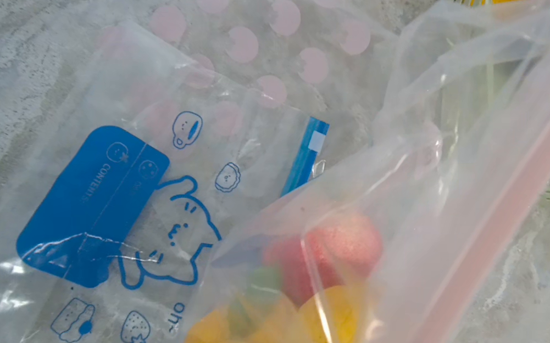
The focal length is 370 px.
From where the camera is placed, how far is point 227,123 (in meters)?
0.293

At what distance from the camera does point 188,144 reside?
0.934 ft

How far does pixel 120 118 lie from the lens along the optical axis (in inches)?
11.23

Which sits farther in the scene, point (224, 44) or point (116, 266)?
point (224, 44)

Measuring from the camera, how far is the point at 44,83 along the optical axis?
11.42 inches

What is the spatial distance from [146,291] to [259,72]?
0.169 meters

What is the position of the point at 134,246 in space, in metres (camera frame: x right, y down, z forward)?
(-0.086, 0.047, 0.262)

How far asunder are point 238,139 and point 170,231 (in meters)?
0.077

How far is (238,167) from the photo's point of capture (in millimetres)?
284

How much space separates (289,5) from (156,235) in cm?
20.2

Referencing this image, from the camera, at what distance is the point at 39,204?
266 millimetres

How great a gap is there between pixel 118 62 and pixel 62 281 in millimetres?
141

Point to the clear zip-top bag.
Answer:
(498, 225)

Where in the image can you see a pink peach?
(333, 248)

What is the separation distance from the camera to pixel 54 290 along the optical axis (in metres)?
0.251

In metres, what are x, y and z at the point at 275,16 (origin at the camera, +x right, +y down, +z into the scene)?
(0.004, -0.117, 0.325)

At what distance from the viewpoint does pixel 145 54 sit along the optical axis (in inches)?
11.85

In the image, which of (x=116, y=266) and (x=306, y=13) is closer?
(x=116, y=266)

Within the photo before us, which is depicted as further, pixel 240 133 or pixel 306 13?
pixel 306 13
